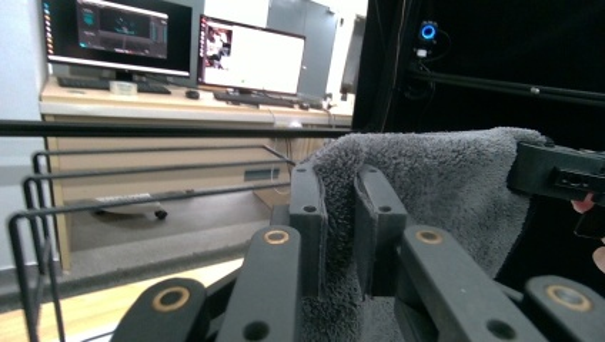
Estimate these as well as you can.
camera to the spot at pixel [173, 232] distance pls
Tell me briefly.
1.70 m, roughly.
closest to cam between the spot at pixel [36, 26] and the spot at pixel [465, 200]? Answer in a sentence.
The spot at pixel [465, 200] is the nearer one.
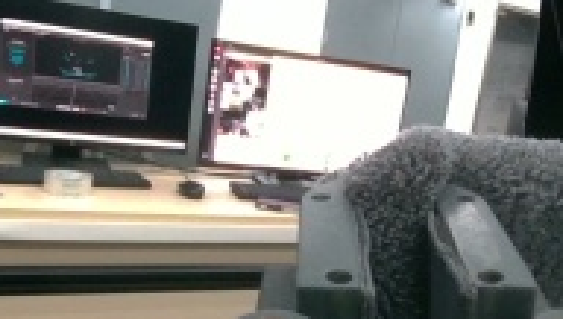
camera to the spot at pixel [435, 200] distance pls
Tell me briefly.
0.11 m, roughly.
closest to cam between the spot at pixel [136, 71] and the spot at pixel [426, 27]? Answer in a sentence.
The spot at pixel [136, 71] is the nearer one.
